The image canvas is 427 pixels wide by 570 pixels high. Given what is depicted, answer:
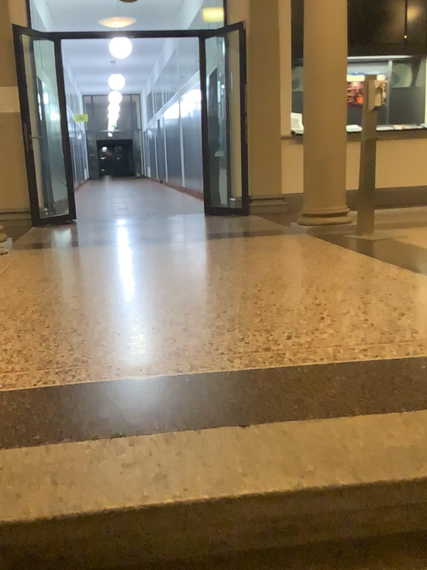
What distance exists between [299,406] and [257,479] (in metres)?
0.44

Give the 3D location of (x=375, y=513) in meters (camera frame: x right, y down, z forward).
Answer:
(0.37, 0.52, 1.47)

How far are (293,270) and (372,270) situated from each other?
0.47 metres

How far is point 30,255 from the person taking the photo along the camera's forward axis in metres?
4.94

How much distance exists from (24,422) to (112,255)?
9.84 ft

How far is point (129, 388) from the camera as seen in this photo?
6.65 feet

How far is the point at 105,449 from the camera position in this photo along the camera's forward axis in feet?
5.28

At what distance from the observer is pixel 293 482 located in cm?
142

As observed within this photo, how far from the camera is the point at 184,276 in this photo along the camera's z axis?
3872 mm

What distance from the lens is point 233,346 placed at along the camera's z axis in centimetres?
245

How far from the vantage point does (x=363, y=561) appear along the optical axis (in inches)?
54.3

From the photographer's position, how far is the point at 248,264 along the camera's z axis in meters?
4.21

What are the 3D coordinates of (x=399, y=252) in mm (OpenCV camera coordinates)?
(1267, -222, 4418)

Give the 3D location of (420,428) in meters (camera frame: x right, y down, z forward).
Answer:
(0.54, 0.37, 1.67)

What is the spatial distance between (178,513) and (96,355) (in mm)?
1083

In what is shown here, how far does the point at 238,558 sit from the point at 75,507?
14.7 inches

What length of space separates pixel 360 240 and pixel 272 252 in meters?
0.81

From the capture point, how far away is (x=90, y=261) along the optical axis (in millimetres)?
4527
